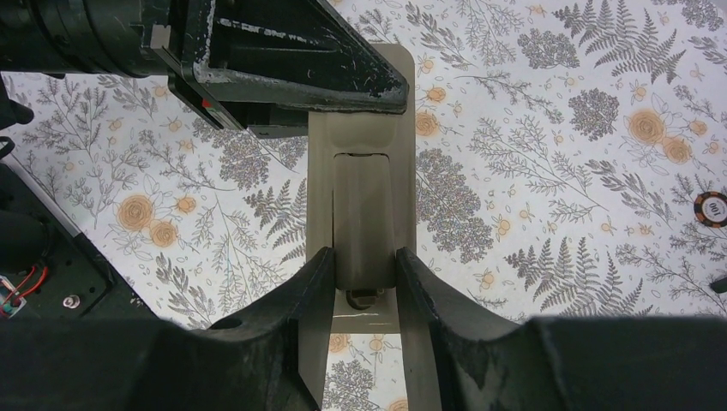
<question>Pixel 164,179: more than 200 mm from the lens or not? True or false?</question>
<answer>True</answer>
<question>I need the actual distance from pixel 590,148 to pixel 128,139, not the on-screen one. Use millimeters. Number only.</question>
<answer>519</answer>
<question>Estimate depth: pixel 321,153. Use millimeters. Number only.</question>
<answer>160</answer>
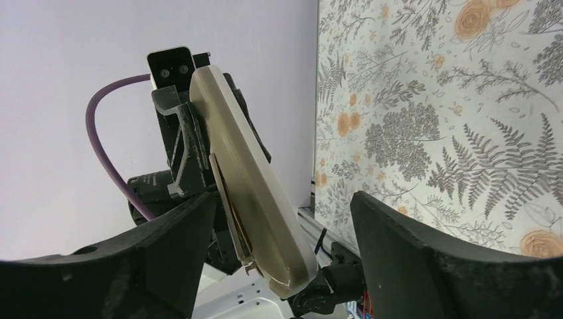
<question>Pixel 375,128: more than 200 mm from the lens or not? True or false?</question>
<answer>True</answer>
<question>I need the actual distance from pixel 247,185 to pixel 375,128, not the on-screen one. Use millimeters. Number only.</question>
<answer>374</answer>
<question>Estimate depth: pixel 216,130. Use millimeters. Number only.</question>
<answer>148</answer>
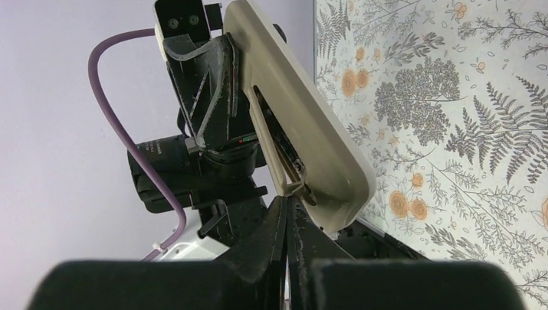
<question>Pixel 139,113: more than 900 mm from the lens or not? True or false?</question>
<answer>False</answer>
<question>I need the actual distance from pixel 135,122 to pixel 500,218, not the on-screen one. Use millimeters. Number only.</question>
<answer>626</answer>
<question>Estimate depth: pixel 29,266. Use millimeters. Number only.</question>
<answer>663</answer>
